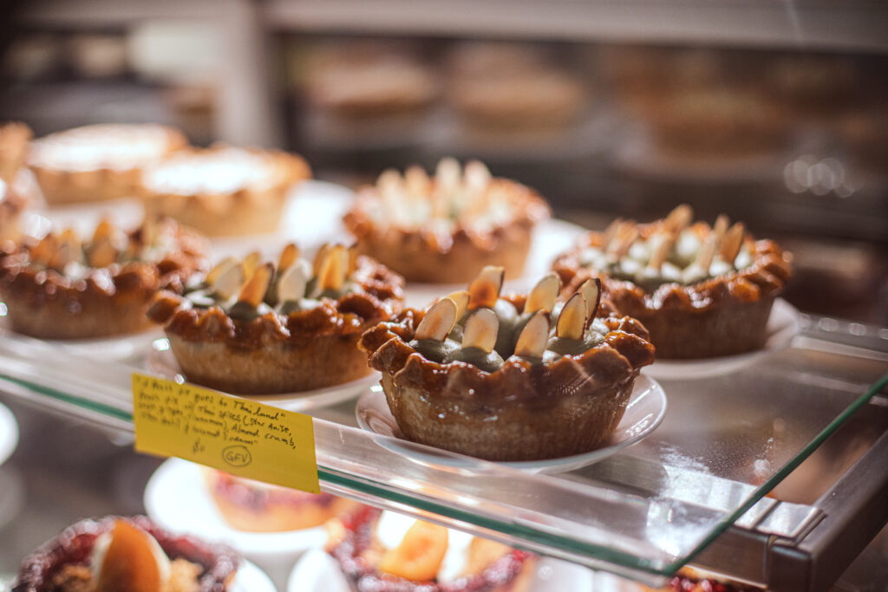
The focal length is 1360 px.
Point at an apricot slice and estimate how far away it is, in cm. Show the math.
Pixel: (417, 553)
Edge pixels: (391, 574), (446, 530)
Size in the image = sqrt((446 - 391)^2 + (574 - 530)^2) = 70 px
Actual size ≈ 3.7 cm
Distance from the camera = focal length * actual size / size in the image = 1360 * 3.7 / 70 = 71.9 cm
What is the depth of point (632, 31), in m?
0.812
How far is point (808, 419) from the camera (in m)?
0.577
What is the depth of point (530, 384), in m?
0.528
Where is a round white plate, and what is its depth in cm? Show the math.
Pixel: (621, 439)
Edge pixels: (365, 428), (661, 419)
Size in the image = sqrt((661 - 365)^2 + (428 - 419)^2) = 296 px
Actual size ≈ 12.3 cm
Distance from the camera = focal length * actual size / size in the image = 1360 * 12.3 / 296 = 56.5 cm
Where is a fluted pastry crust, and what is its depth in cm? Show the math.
Pixel: (280, 338)
Edge pixels: (175, 354), (399, 309)
Size in the image = sqrt((399 - 175)^2 + (354 - 309)^2) = 228 px
Actual size ≈ 10.3 cm
Distance from the camera = focal length * actual size / size in the image = 1360 * 10.3 / 228 = 61.4 cm
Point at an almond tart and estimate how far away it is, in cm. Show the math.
Pixel: (511, 370)
Edge pixels: (375, 367), (652, 360)
Size in the image = sqrt((652 - 375)^2 + (367 - 360)^2) = 277 px
Actual size ≈ 11.1 cm
Distance from the camera = focal length * actual size / size in the image = 1360 * 11.1 / 277 = 54.5 cm
